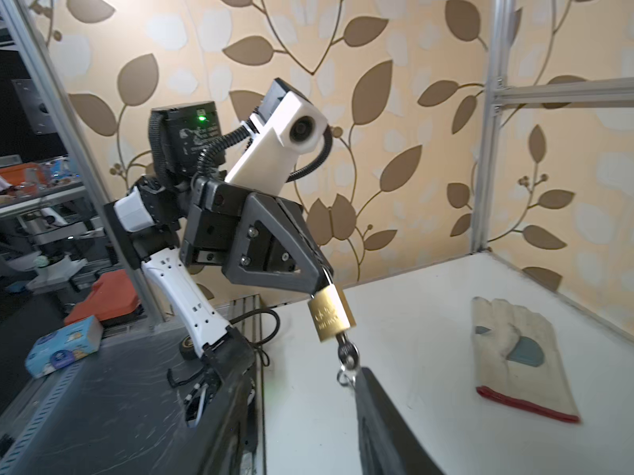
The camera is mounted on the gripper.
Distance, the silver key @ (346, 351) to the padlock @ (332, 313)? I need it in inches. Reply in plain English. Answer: Measured point to point, the silver key @ (346, 351) and the padlock @ (332, 313) are 0.8 in apart.
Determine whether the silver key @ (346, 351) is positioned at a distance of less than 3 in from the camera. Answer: No
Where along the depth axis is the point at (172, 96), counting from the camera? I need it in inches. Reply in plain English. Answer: The z-distance from the camera to the point at (172, 96) is 23.0 in.
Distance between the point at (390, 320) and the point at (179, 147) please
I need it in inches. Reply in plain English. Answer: The distance of the point at (390, 320) from the point at (179, 147) is about 23.3 in.
